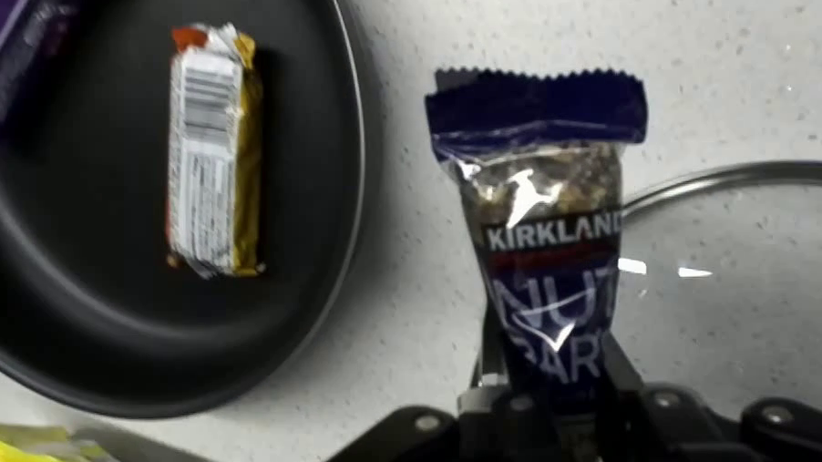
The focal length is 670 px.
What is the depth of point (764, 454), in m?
0.117
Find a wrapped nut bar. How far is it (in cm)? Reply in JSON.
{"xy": [544, 228], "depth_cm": 13.3}
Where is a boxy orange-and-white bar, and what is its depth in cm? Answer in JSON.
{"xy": [207, 163], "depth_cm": 31.2}
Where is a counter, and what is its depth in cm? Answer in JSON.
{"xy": [739, 82], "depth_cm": 28.2}
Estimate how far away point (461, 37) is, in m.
0.306
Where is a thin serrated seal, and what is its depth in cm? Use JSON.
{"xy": [536, 108], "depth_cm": 12.9}
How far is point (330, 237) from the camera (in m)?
0.322
